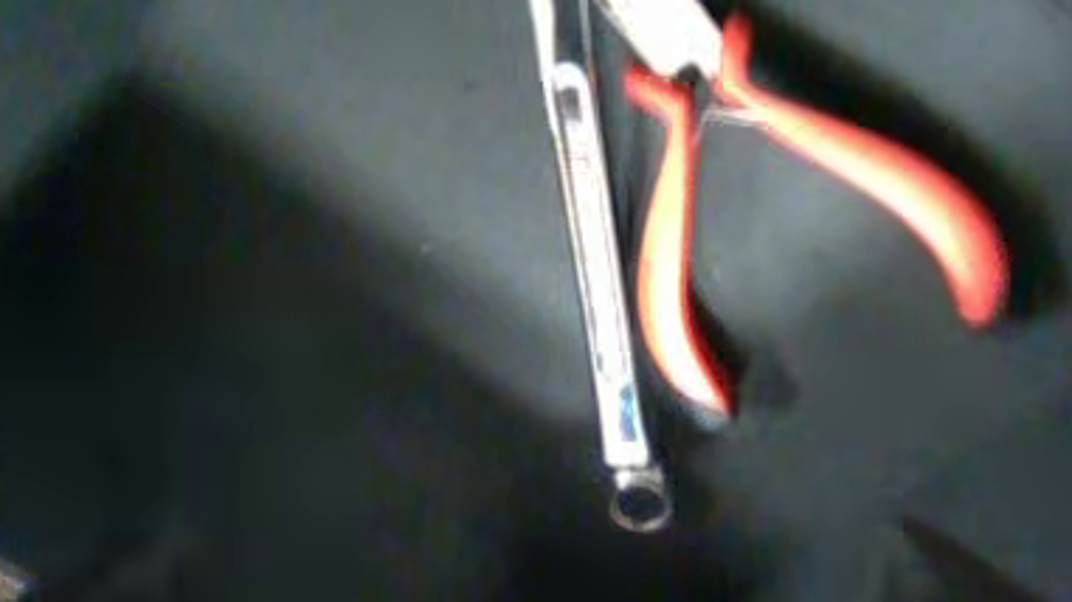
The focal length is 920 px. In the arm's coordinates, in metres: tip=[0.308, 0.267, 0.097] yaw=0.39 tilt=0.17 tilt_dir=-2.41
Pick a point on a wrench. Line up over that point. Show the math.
Wrench: pixel (578, 170)
Where the gripper would land: (619, 161)
Offset right in the picture ≈ -0.008 m
Offset up in the picture ≈ -0.001 m
Picture right, in the arm's axes = (cos(yaw), sin(yaw)) = (cos(0.39), sin(0.39)) = (0.925, 0.380)
Picture up, in the arm's axes = (-sin(yaw), cos(yaw)) = (-0.380, 0.925)
Move = offset right * picture right + offset up * picture up = -0.008 * (0.925, 0.380) + (-0.001) * (-0.380, 0.925) = (-0.007, -0.004) m
Target = tip + move = (0.308, 0.267) + (-0.007, -0.004) = (0.301, 0.263) m
Length of the move = sqrt((-0.007)^2 + (-0.004)^2) = 0.008 m
Lined up already (within 0.02 m)? 0.008 < 0.02, so yes
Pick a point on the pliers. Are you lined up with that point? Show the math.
Pliers: pixel (825, 147)
Where the gripper would land: (619, 161)
Offset right in the picture ≈ 0.039 m
Offset up in the picture ≈ 0.010 m
Picture right, in the arm's axes = (cos(yaw), sin(yaw)) = (cos(0.39), sin(0.39)) = (0.925, 0.380)
Picture up, in the arm's axes = (-sin(yaw), cos(yaw)) = (-0.380, 0.925)
Move = offset right * picture right + offset up * picture up = 0.039 * (0.925, 0.380) + 0.010 * (-0.380, 0.925) = (0.032, 0.024) m
Target = tip + move = (0.308, 0.267) + (0.032, 0.024) = (0.340, 0.291) m
Length of the move = sqrt(0.032^2 + 0.024^2) = 0.040 m
Lined up (within 0.02 m)? 0.040 >= 0.02, so no
